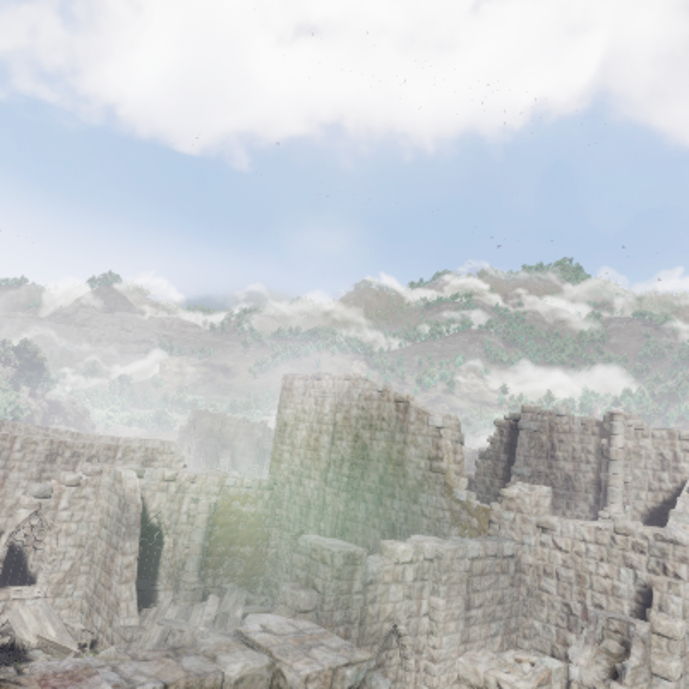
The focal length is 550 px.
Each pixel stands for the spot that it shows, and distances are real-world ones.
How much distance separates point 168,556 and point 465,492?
46.1ft

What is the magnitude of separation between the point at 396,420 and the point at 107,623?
46.7 ft

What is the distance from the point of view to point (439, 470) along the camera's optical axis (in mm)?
24069

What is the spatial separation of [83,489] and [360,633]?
14467mm

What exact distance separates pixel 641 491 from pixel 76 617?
84.3 ft

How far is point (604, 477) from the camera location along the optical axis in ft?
92.7

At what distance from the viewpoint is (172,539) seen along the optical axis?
26277mm

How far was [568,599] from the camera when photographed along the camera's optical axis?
773 inches

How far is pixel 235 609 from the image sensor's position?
2153 cm

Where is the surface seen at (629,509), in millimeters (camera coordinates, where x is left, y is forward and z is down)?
(-13273, 27280, 7740)

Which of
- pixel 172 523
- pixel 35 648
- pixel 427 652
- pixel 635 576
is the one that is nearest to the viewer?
pixel 427 652

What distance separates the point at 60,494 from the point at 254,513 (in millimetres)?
10156

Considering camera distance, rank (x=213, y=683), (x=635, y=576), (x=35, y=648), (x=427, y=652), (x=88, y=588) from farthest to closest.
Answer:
(x=88, y=588) > (x=35, y=648) > (x=635, y=576) > (x=427, y=652) > (x=213, y=683)

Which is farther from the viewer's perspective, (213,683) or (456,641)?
(456,641)

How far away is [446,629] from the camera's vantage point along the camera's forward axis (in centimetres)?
1670

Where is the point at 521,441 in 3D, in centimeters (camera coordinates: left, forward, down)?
(-943, 3066, 522)

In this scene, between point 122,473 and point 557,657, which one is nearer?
point 557,657

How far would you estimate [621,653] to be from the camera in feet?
46.0

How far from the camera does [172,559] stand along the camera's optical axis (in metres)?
26.2

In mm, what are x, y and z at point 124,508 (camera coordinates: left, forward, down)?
(8922, 22230, 6611)

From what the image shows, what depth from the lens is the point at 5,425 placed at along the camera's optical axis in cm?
3279

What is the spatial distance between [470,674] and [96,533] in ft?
60.2

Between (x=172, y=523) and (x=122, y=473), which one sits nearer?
(x=122, y=473)
